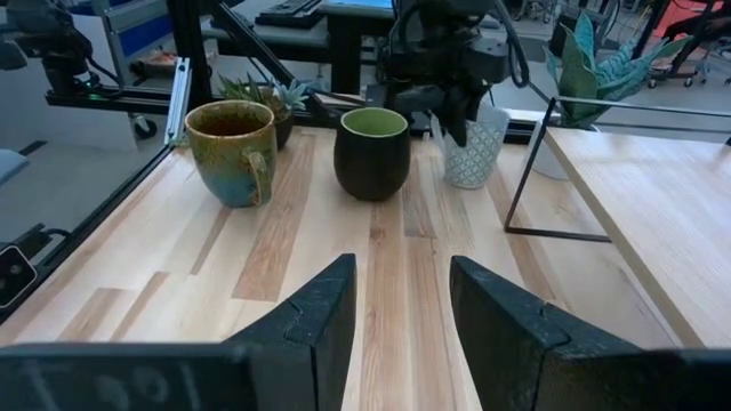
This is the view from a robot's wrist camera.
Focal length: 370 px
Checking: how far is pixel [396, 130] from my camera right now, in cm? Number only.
51.2
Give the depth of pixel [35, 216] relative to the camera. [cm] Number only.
194.4
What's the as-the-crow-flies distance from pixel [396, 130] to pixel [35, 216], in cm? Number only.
231.9
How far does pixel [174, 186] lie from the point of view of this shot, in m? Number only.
0.541
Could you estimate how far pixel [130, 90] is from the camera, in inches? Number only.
30.8
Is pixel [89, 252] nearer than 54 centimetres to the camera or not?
Yes
